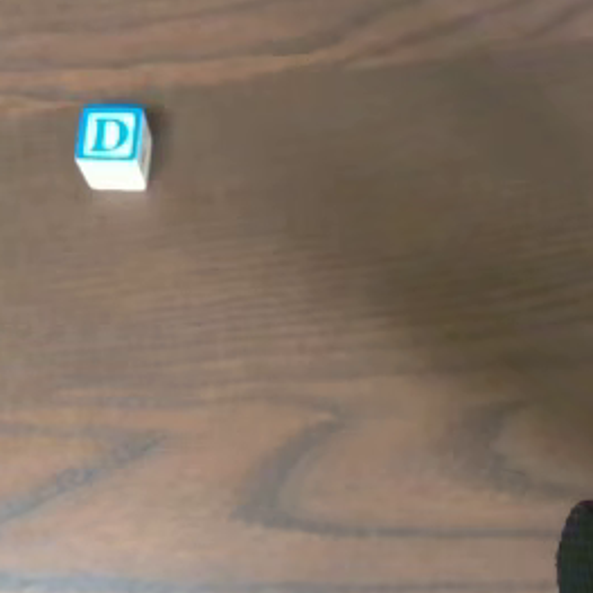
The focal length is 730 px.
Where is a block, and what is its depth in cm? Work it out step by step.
Location: (113, 138)
Edges: (112, 107), (112, 190)
Size in pixels = 190 − 107 = 83 px
Actual size ≈ 4.0 cm
Distance = focal length × actual size / size in pixels = 730 × 4.0 / 83 = 35.2 cm
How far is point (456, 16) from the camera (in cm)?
38.4
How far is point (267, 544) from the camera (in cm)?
31.2
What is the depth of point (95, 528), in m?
0.32
